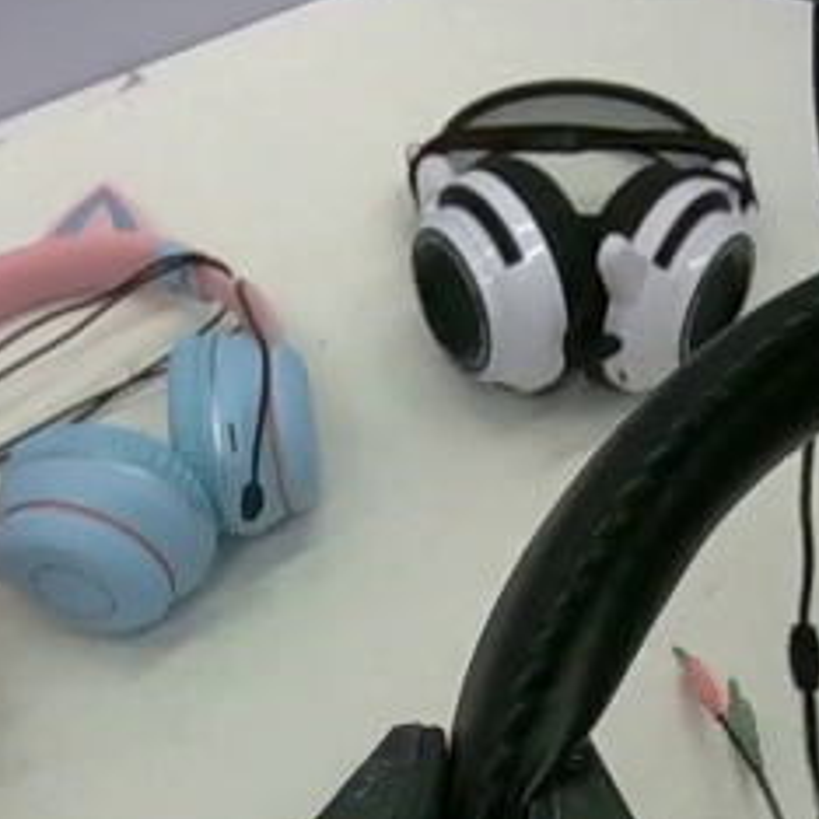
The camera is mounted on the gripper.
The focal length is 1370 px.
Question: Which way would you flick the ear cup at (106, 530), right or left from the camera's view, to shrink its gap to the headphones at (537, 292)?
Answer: right

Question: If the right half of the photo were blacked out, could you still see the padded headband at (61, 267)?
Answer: yes

